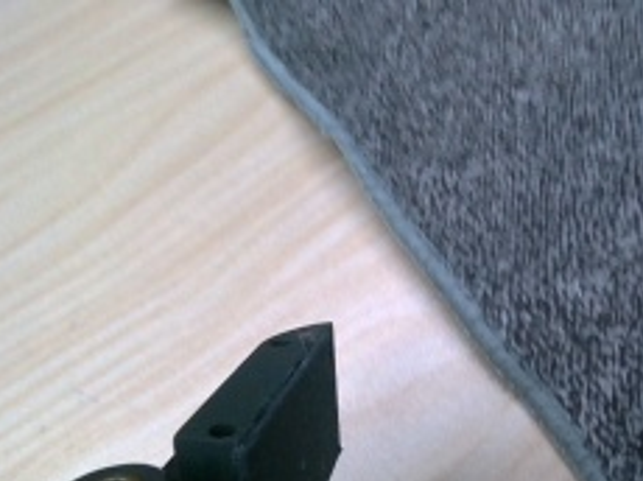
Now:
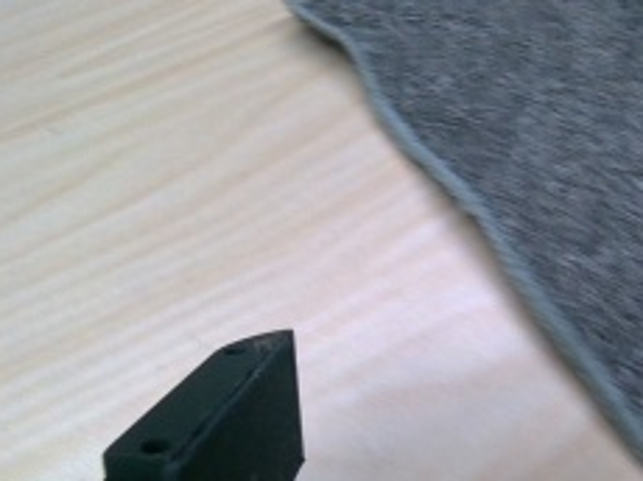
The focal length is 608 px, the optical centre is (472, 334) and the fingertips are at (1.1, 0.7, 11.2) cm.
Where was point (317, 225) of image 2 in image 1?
[210, 247]
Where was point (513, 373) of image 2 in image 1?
[428, 390]
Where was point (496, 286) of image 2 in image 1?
[408, 291]
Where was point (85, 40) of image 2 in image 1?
out of view
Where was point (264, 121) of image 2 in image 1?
[154, 140]
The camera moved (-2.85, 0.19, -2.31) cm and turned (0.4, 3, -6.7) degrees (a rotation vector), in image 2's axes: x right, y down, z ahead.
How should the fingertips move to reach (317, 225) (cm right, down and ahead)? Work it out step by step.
Match in image 1: (210, 247)
Lens distortion: small
Corrected for the turn = (210, 247) rotated by (-0.4, -3, 6.7) degrees = (184, 217)
Shift in x = 184 - 317 = -133 px
Pixels from centre = 184 - 472 = -288 px
Depth = (focal length · move right - pixels from centre · move ahead) / shift = (608 · (-2.85) - (-288) · (-2.31)) / (-133) = (-1732.8 - 665.28) / (-133) = -2398.08 / (-133) = 18.0 cm
Right of the camera = (x - centre x) · depth / focal length = (317 - 472) · 18.0 / 608 = -4.6 cm
Down from the camera = (y - centre y) · depth / focal length = (225 - 334) · 18.0 / 608 = -3.2 cm
From the fingertips = (right, down, depth) - fingertips = (-4.6, -3.2, 18.0) - (1.1, 0.7, 11.2) = (-5.7, -3.9, 6.8) cm
Between the fingers? no
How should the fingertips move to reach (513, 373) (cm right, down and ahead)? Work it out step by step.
Match in image 1: (428, 390)
Lens distortion: small
Corrected for the turn = (428, 390) rotated by (-0.4, -3, 6.7) degrees = (389, 387)
Shift in x = 389 - 513 = -124 px
Pixels from centre = 389 - 472 = -83 px
Depth = (focal length · move right - pixels from centre · move ahead) / shift = (608 · (-2.85) - (-83) · (-2.31)) / (-124) = (-1732.8 - 191.73) / (-124) = -1924.53 / (-124) = 15.5 cm
Right of the camera = (x - centre x) · depth / focal length = (513 - 472) · 15.5 / 608 = 1.0 cm
Down from the camera = (y - centre y) · depth / focal length = (373 - 334) · 15.5 / 608 = 1.0 cm
From the fingertips = (right, down, depth) - fingertips = (1.0, 1.0, 15.5) - (1.1, 0.7, 11.2) = (-0.1, 0.3, 4.3) cm
Between the fingers? no
